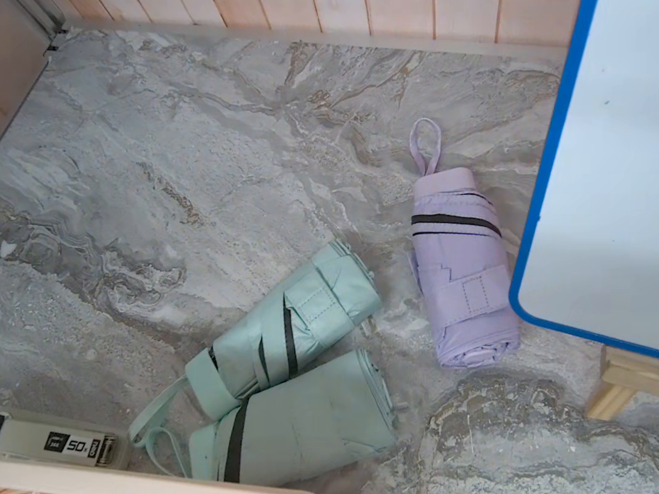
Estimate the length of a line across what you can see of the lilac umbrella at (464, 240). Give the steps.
Physical size: about 7.3 cm
Edge pixels: (414, 250), (501, 233)
Apparent size = sqrt((501 - 414)^2 + (250 - 233)^2) = 89 px
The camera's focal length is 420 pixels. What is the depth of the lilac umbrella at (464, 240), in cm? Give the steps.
Distance from the camera = focal length * physical size / apparent size = 420 * 7.3 / 89 = 34.4 cm
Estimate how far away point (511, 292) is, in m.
0.252
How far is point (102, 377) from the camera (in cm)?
38.9
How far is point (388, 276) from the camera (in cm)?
37.6
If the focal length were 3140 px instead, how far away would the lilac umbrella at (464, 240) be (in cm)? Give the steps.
Distance from the camera = focal length * physical size / apparent size = 3140 * 7.3 / 89 = 257.6 cm
